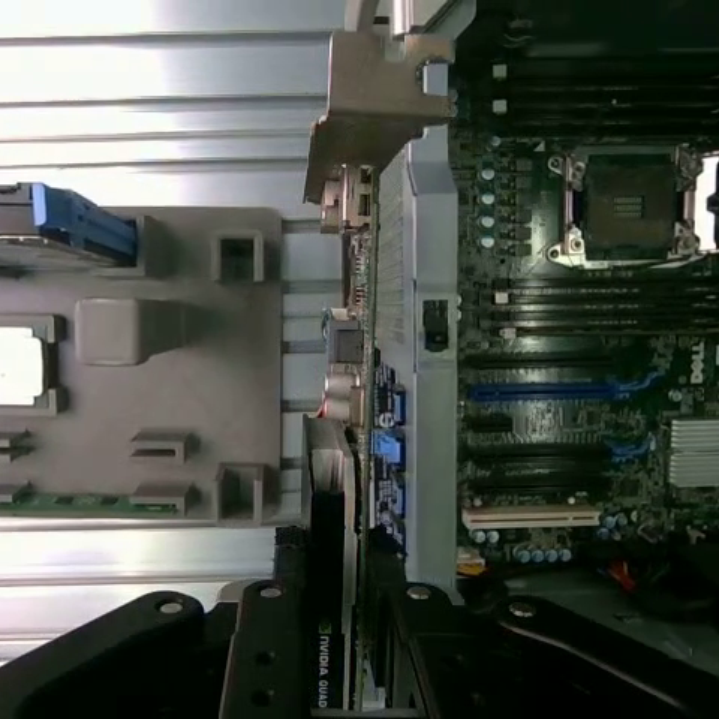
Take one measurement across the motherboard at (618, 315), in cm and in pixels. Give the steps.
Real span ≈ 30.3 cm
Endpoints: (618, 60), (618, 541)
Span in pixels = 541 − 60 = 481 px
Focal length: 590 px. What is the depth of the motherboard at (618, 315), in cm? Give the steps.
Distance from the camera = focal length × real span ÷ span in pixels = 590 × 30.3 ÷ 481 = 37.2 cm
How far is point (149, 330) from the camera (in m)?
0.27
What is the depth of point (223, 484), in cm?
37.2
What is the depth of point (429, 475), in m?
0.23
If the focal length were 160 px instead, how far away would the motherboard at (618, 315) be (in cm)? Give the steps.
Distance from the camera = focal length × real span ÷ span in pixels = 160 × 30.3 ÷ 481 = 10.1 cm
